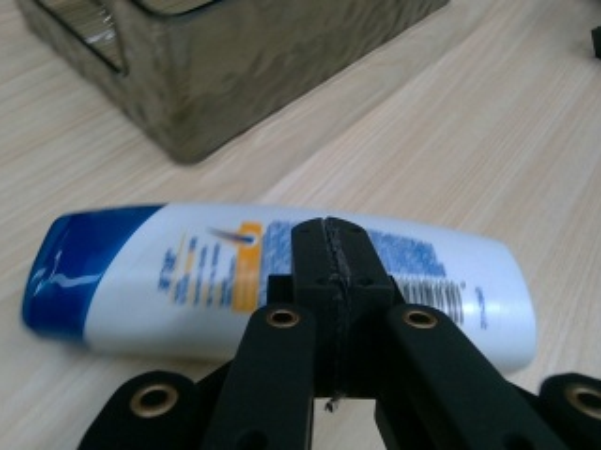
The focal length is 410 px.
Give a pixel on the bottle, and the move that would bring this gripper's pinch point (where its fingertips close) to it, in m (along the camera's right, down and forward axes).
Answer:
(173,276), offset (-0.047, 0.009, 0.015)

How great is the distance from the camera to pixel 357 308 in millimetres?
78

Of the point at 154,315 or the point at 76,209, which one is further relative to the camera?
the point at 76,209

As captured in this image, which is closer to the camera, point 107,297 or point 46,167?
point 107,297

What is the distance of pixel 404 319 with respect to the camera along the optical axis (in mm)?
71

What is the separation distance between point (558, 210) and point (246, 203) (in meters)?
0.162

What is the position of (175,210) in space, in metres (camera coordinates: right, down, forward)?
(-0.044, -0.005, 0.142)

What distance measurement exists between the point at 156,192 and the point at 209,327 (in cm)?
8.5

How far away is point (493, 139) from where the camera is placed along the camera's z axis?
236mm

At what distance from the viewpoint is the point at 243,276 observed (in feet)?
0.399

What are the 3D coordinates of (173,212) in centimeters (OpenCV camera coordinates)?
(-4.4, -0.4, 14.1)

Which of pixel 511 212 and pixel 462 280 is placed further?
pixel 511 212

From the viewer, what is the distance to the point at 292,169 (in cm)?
20.3

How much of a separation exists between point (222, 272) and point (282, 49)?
0.114 metres

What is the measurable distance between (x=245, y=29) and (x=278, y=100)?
5.9 cm

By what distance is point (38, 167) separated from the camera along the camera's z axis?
18.3 centimetres

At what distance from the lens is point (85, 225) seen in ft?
0.445

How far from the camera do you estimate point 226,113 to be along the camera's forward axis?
18.7cm
